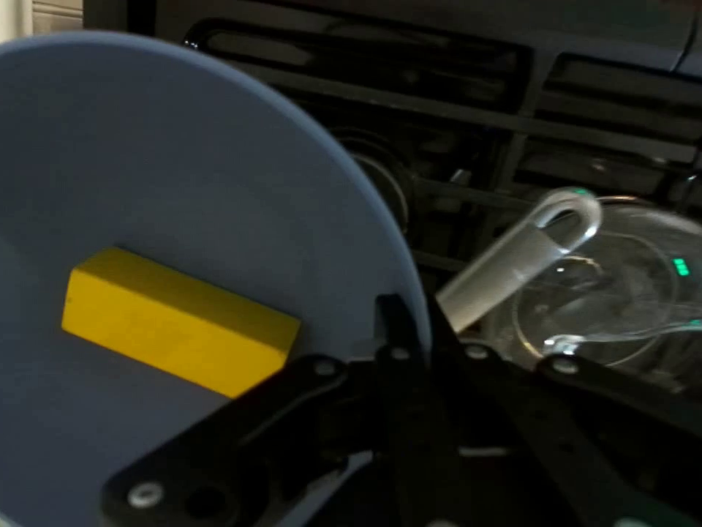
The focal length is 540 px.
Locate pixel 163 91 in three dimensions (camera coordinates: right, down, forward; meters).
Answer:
(-0.050, -0.046, 0.139)

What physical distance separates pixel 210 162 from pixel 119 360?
10.2cm

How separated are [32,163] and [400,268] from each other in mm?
124

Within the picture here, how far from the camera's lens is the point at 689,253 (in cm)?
29.9

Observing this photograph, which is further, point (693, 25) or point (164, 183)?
point (693, 25)

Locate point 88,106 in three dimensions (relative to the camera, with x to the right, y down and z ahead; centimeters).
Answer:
(-7.5, -4.5, 14.8)

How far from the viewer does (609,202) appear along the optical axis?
336 mm

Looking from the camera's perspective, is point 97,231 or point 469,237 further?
point 469,237

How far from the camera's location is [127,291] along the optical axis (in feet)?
0.64

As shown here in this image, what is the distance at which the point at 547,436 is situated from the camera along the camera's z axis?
0.09 metres

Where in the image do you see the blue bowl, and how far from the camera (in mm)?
(153, 197), 200 mm

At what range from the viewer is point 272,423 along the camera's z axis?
100mm

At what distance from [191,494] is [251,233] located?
0.14m

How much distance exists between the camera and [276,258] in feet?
0.70

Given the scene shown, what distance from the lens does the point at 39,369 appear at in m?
0.20

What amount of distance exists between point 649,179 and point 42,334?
379 millimetres

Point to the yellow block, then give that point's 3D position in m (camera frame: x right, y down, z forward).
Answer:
[179, 323], at (-0.065, 0.023, 0.200)

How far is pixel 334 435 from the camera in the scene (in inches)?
4.83
